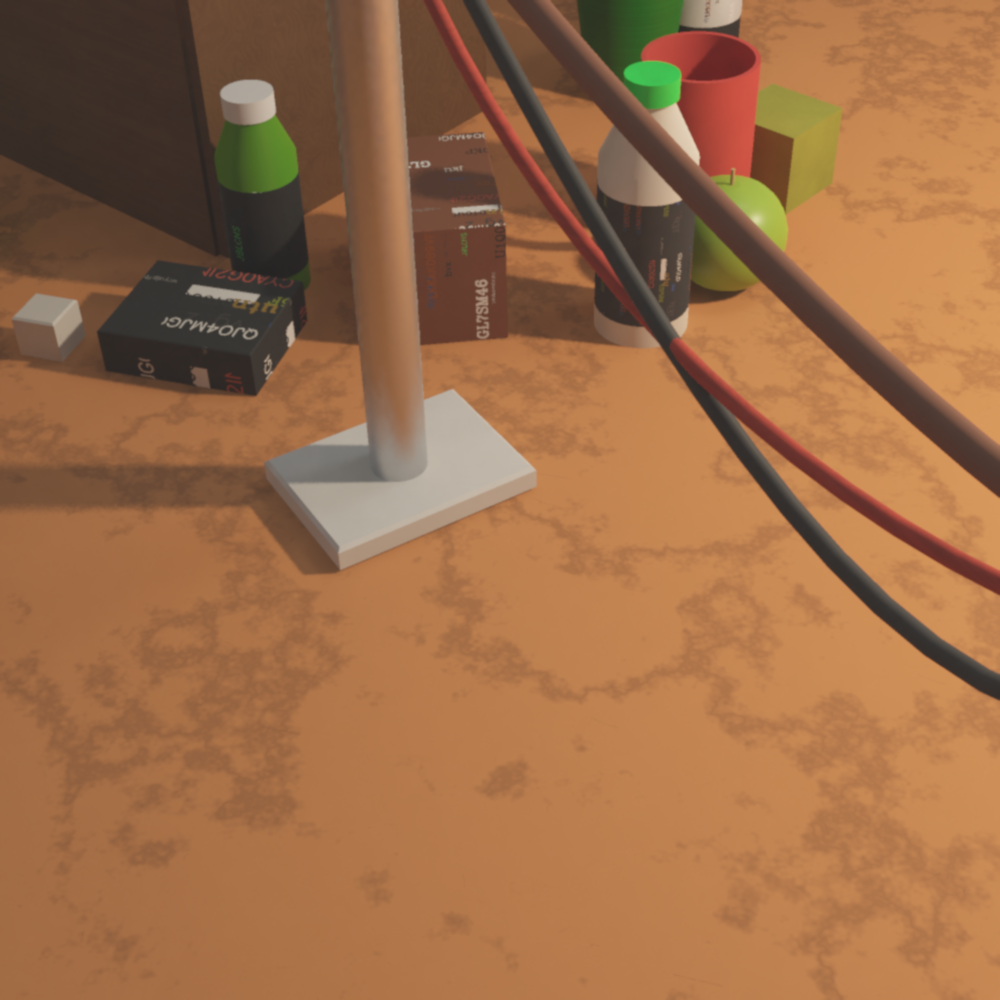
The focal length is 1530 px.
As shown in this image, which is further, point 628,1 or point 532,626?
point 628,1

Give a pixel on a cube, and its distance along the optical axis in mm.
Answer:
(48, 327), 878 mm

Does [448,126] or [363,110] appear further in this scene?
[448,126]

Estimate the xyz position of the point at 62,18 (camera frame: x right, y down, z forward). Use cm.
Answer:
(-27.1, -29.8, 95.0)

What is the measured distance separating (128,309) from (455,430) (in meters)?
0.21

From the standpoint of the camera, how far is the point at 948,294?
930 mm

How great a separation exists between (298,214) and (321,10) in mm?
139

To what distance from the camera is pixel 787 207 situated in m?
1.00

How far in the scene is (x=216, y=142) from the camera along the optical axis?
928mm

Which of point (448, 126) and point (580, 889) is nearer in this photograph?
point (580, 889)

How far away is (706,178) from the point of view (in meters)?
0.47

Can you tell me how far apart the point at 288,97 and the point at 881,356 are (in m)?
0.62

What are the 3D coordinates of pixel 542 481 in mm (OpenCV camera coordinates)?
(22, -10, 805)

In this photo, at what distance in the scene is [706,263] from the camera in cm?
90.3

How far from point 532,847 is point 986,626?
24.7cm

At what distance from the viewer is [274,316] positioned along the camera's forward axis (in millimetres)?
875

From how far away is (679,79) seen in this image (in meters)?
0.81

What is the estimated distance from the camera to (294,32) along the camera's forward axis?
3.089 ft
